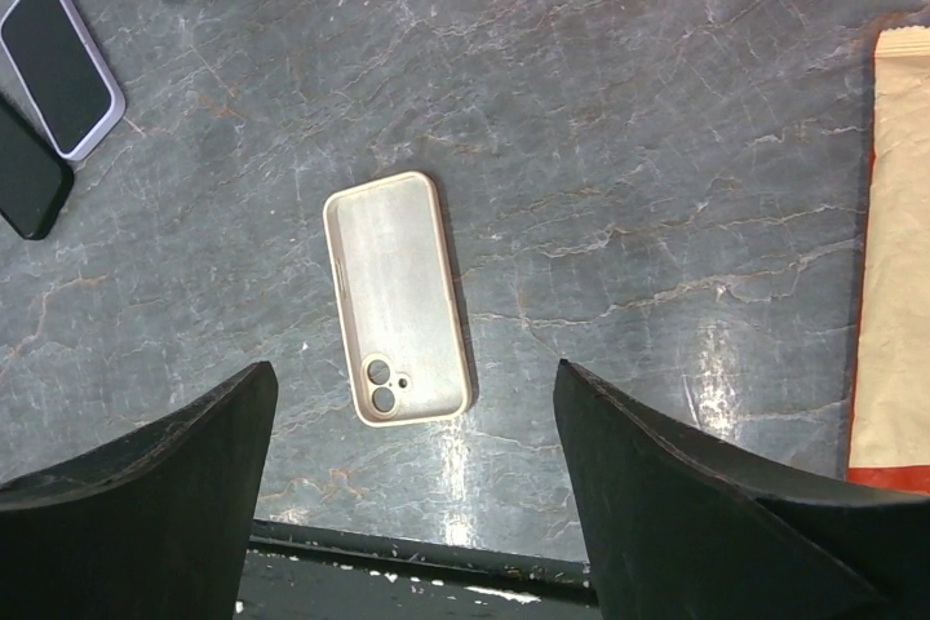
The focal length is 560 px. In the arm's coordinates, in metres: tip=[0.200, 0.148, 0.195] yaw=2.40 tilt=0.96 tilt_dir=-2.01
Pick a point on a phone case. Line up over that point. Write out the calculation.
Phone case: at (384, 218)
Going straight down, the gripper lands at: (544, 344)
Error right in the picture ≈ -0.099 m
Error up in the picture ≈ 0.079 m
Picture right, in the arm's axes = (cos(yaw), sin(yaw)) = (cos(2.40), sin(2.40)) = (-0.737, 0.675)
Picture up, in the arm's axes = (-sin(yaw), cos(yaw)) = (-0.675, -0.737)
Move = error right × picture right + error up × picture up = -0.099 × (-0.737, 0.675) + 0.079 × (-0.675, -0.737) = (0.020, -0.125) m
Goal = tip + move = (0.200, 0.148) + (0.020, -0.125) = (0.220, 0.023) m
Length of the move = √(0.020² + (-0.125)²) = 0.127 m
Lined up already (within 0.02 m)? 0.127 ≥ 0.02, so no
